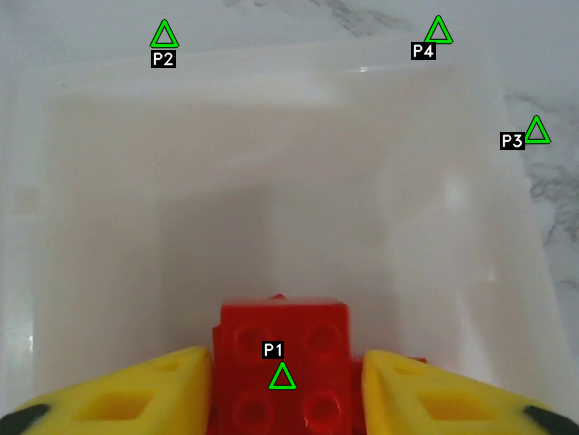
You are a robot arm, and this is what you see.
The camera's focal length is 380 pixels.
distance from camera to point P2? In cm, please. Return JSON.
{"answer_cm": 19}
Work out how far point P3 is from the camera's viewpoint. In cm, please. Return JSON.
{"answer_cm": 18}
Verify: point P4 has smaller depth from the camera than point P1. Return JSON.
{"answer": false}
